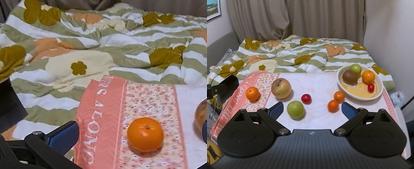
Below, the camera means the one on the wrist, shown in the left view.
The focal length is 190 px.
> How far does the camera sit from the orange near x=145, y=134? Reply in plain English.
Estimated at 28 centimetres.
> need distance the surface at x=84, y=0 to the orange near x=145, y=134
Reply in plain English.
About 126 centimetres.
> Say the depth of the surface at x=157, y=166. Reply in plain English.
27 centimetres or so.
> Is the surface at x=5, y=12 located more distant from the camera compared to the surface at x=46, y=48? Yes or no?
yes
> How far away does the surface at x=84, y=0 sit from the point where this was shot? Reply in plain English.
Close to 132 centimetres.
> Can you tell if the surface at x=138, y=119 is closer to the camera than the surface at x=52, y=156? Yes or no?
no
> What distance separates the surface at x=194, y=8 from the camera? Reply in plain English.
Close to 131 centimetres.
